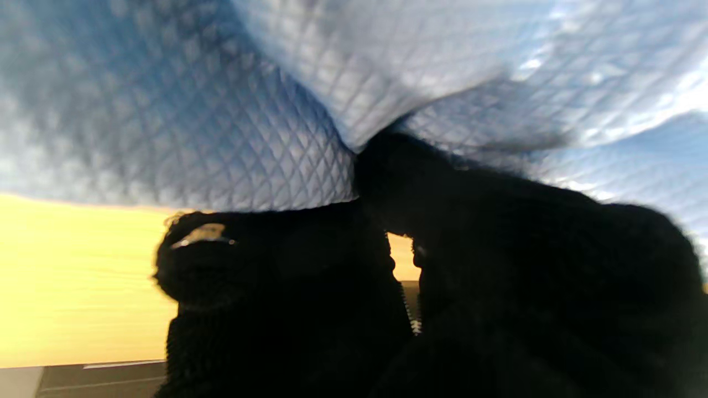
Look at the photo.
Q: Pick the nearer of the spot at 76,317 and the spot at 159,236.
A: The spot at 159,236
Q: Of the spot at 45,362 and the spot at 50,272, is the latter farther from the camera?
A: No
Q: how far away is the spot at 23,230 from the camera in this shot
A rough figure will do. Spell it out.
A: One hundred nine millimetres
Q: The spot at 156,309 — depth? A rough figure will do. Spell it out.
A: Two hundred four millimetres
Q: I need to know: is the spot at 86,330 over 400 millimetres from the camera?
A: No
